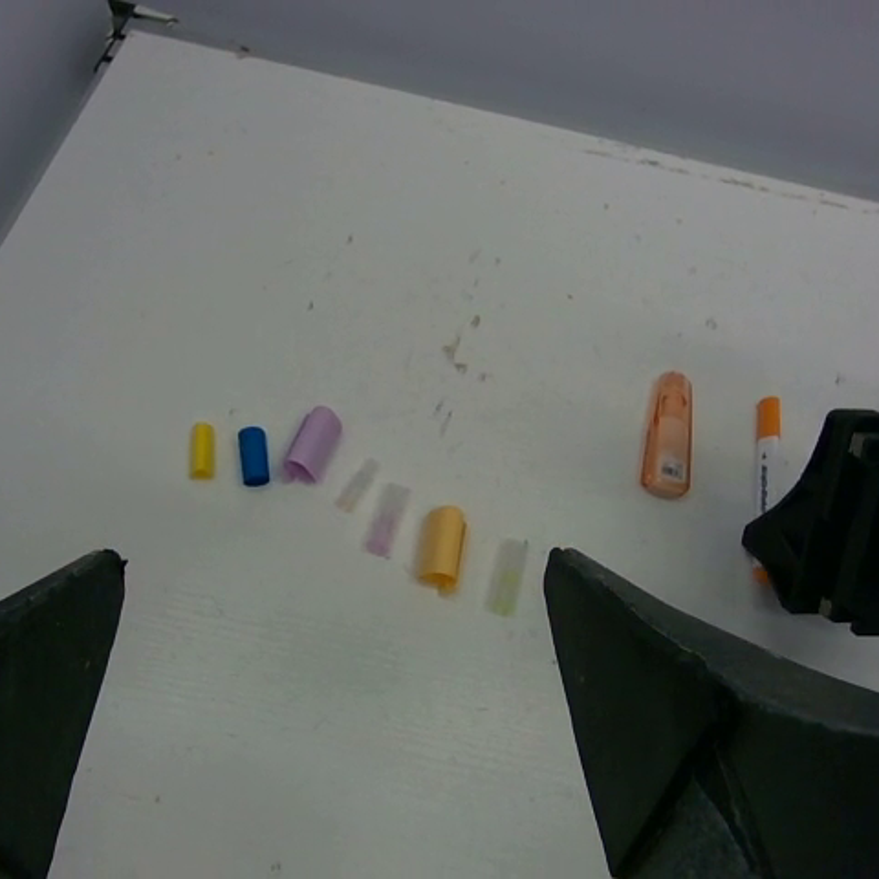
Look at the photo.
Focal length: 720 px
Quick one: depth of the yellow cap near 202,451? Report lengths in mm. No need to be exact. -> 399 mm
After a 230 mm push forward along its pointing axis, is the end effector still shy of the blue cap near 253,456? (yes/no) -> no
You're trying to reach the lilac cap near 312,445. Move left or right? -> left
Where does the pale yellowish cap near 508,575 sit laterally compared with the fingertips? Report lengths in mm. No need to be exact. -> right by 77 mm
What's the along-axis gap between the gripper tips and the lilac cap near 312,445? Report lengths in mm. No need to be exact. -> 180 mm
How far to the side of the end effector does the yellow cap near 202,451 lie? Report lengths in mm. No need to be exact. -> left by 91 mm
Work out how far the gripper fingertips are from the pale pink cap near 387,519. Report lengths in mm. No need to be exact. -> 247 mm
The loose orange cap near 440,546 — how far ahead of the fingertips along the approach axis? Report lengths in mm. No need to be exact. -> 128 mm
